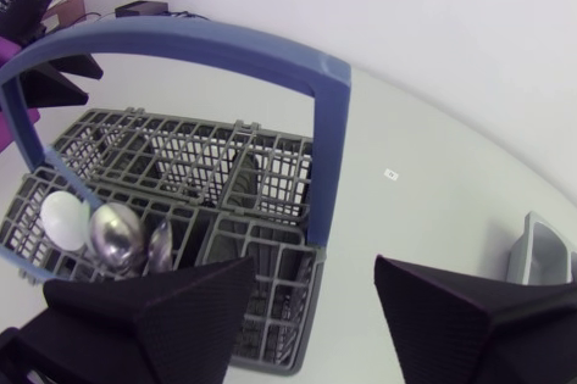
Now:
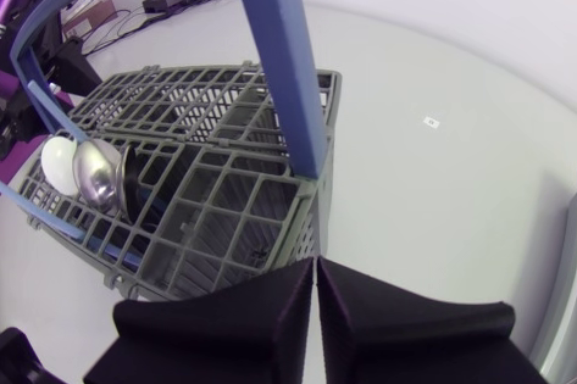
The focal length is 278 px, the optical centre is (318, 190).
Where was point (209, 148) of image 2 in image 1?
[225, 215]
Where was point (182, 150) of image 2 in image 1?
[196, 215]
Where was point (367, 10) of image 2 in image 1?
[335, 53]
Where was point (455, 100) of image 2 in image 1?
[412, 153]
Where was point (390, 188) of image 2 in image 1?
[355, 236]
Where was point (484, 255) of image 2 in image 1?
hidden
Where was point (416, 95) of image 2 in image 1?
[377, 147]
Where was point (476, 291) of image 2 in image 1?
hidden
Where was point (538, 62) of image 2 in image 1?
[491, 116]
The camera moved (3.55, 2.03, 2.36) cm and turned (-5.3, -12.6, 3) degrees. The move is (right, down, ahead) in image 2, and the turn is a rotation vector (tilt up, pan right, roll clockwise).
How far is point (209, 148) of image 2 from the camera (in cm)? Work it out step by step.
In image 1: (225, 215)
Lens distortion: too large to triangulate
Depth ≈ 12.0 cm
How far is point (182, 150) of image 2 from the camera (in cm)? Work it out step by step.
In image 1: (196, 215)
Lens distortion: too large to triangulate
Depth ≈ 12.2 cm
